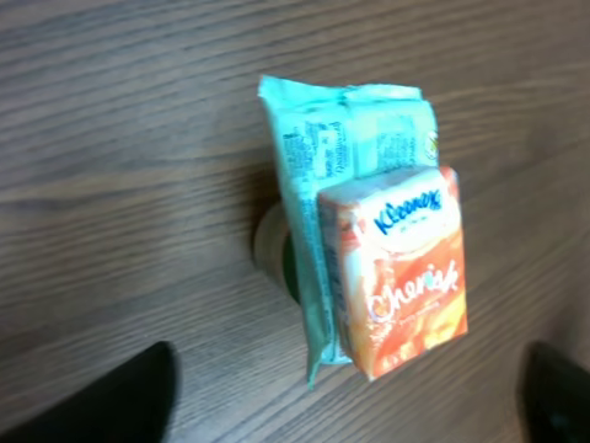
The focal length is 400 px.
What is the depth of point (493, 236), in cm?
35.2
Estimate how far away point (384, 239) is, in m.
0.14
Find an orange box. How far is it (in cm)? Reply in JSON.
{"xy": [389, 213], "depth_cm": 14.4}
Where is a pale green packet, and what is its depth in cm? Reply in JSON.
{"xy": [354, 131], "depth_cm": 15.9}
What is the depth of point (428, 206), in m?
0.15
